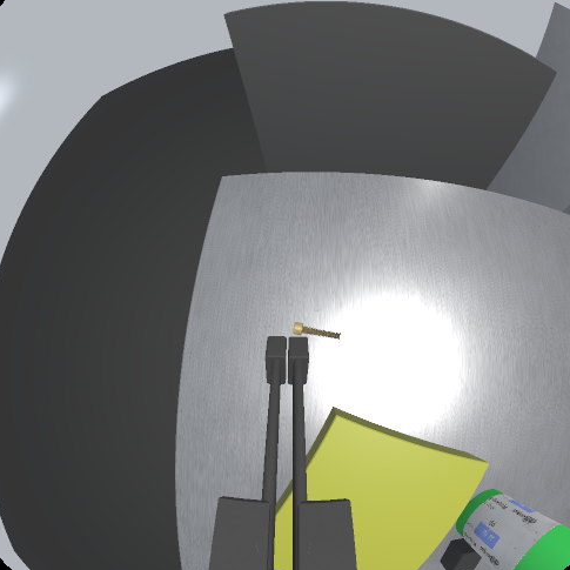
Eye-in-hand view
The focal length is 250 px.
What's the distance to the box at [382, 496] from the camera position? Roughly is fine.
4in
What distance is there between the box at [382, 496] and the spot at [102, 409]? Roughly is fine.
65in
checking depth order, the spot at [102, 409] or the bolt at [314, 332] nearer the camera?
the bolt at [314, 332]
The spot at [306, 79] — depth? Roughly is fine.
11in
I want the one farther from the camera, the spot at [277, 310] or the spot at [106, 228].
the spot at [106, 228]
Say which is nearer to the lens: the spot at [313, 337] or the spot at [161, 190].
the spot at [313, 337]
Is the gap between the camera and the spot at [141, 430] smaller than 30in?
no
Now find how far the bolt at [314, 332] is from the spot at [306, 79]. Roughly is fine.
14in
